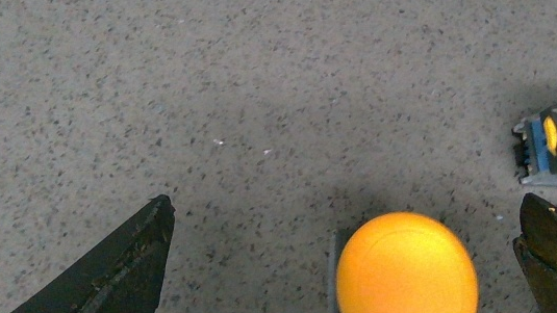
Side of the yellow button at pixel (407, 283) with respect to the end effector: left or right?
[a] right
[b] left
a
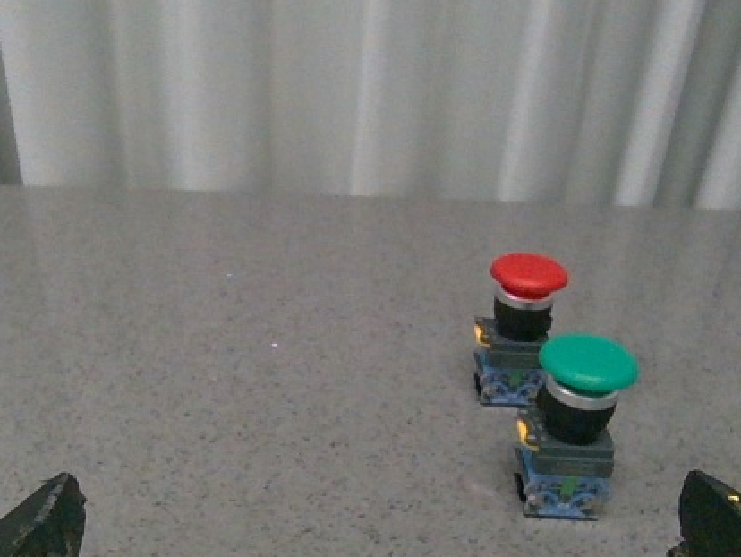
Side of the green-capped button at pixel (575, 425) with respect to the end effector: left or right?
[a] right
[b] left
a
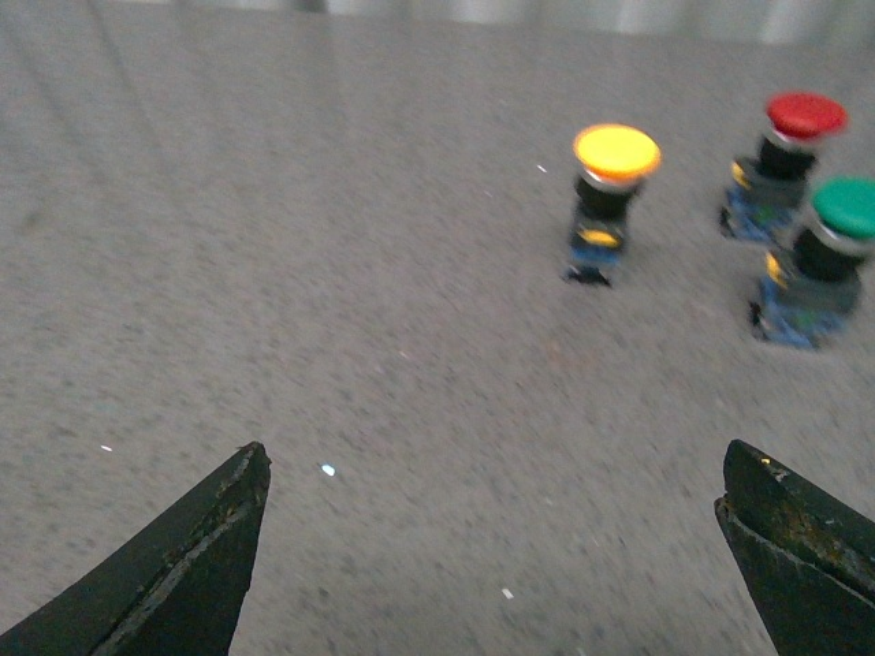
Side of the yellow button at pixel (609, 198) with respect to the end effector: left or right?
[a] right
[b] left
a
